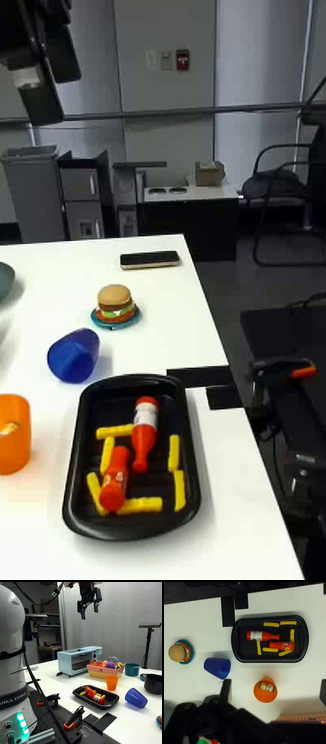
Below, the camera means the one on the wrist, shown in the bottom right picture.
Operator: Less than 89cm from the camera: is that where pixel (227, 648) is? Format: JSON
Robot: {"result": true}
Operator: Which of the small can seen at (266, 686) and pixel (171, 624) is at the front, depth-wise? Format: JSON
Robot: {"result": "small can seen at (266, 686)"}
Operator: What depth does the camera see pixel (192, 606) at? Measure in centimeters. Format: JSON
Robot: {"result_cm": 62}
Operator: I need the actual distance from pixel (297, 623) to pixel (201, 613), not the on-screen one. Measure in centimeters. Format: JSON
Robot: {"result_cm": 35}
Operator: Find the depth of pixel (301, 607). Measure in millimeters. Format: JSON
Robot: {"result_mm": 537}
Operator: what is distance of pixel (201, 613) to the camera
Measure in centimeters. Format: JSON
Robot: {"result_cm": 62}
